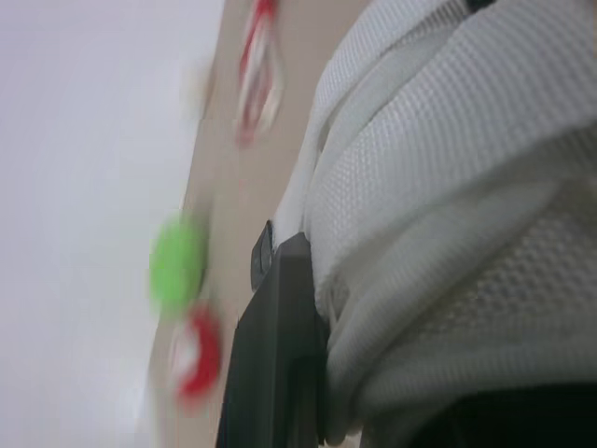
Camera-to-surface at (292,274) range? No need to be exact.
Answer: Approximately 0.07 metres.
Calculate the distance from the surface at (292,274) to the surface at (412,25). No need to be exact.
Answer: Approximately 0.05 metres.
Need depth of the surface at (529,92) from the camera. No need to be exact.
Answer: Approximately 0.07 metres.
Is the surface at (536,324) out past 0.13 metres from the camera?
Answer: No.
Checking: how far is the surface at (373,120) from my camera right now? No need to be exact.
Answer: Approximately 0.07 metres.
Looking at this photo, what's the depth of the surface at (574,302)? No need to be exact.
Answer: Approximately 0.06 metres.
